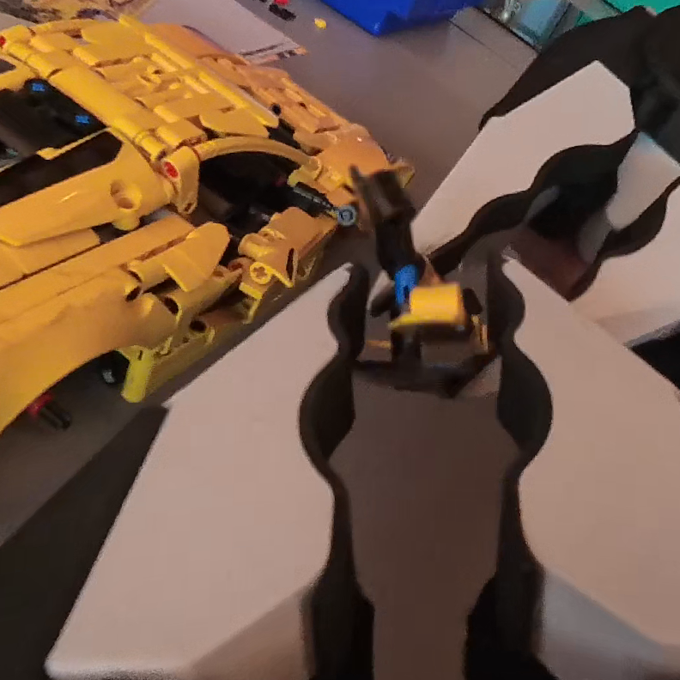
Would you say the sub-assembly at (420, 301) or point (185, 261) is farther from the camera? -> Point (185, 261)
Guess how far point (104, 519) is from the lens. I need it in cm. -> 8 centimeters
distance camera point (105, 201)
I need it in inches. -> 8 inches
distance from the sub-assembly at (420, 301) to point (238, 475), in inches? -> 2 inches
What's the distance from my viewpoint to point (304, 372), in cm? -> 10 centimeters
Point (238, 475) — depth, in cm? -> 9 centimeters
